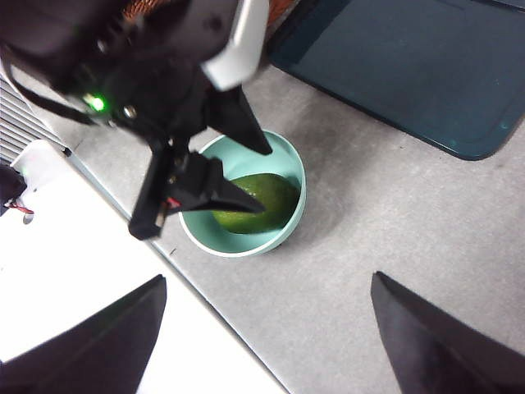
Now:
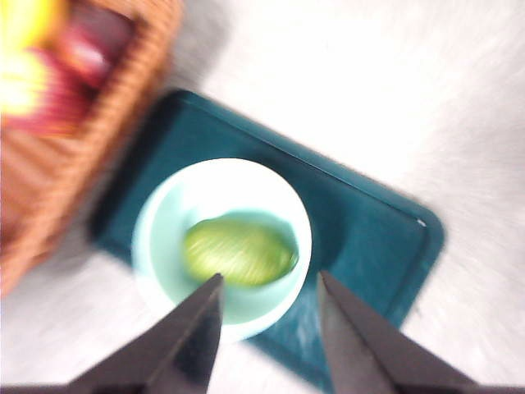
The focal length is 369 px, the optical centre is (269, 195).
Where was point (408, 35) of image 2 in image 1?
out of view
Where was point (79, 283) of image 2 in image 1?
[253, 88]
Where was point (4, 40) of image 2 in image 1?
out of view
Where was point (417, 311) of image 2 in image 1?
out of view
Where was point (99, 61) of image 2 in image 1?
out of view
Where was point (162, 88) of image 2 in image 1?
out of view
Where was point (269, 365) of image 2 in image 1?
[406, 135]
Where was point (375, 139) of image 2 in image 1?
out of view
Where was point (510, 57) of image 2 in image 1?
out of view
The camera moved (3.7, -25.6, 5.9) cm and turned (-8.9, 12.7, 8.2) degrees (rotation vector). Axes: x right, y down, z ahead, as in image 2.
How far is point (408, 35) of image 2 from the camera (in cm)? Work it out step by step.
Match in image 1: out of view, so can't triangulate
Depth by eye ~ 31.3 cm
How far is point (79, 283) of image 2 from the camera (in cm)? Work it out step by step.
Match in image 1: (253, 88)
Lens distortion: small
Without the rotation = (253, 88) rotated by (8.9, -12.7, -8.2) degrees = (144, 26)
Shift in y = 26 - 283 = -257 px
Pixels from centre = 26 - 195 = -169 px
Depth = (focal length * move down - pixels from centre * move ahead) / shift = (369 * (-25.6) - (-169) * 5.9) / (-257) = (-9446.4 - (-997.1)) / (-257) = -8449.3 / (-257) = 32.9 cm
